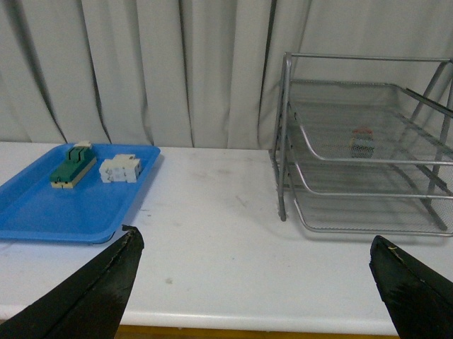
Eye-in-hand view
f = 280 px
1. How far forward, along the gripper's axis, is the rack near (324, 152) from the tips of the jaws? Measure in cm.
27.2 cm.
2. how much do we shift the wrist sideways to center the fingers on the rack
Measure in cm.
Right by 12.6 cm.
